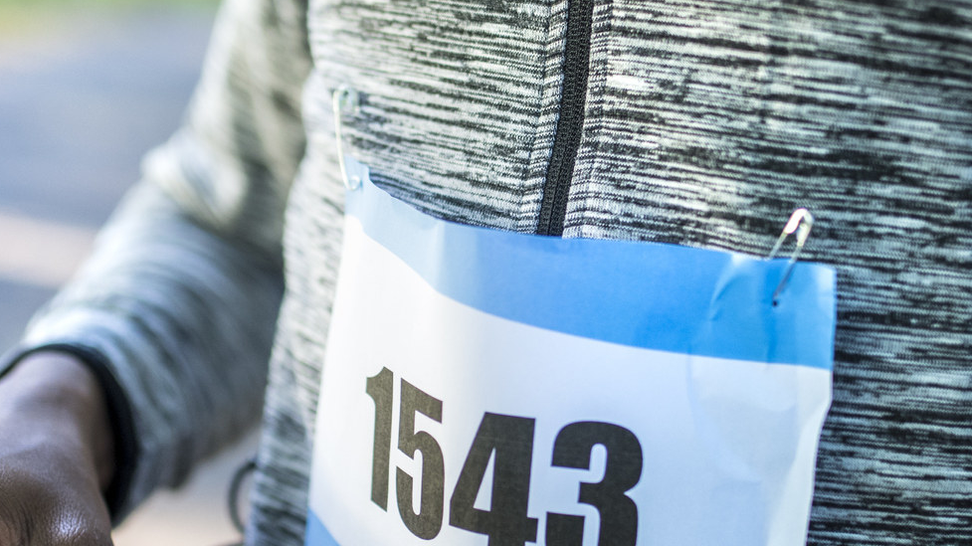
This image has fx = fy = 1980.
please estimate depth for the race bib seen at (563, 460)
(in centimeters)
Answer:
77.0 centimeters
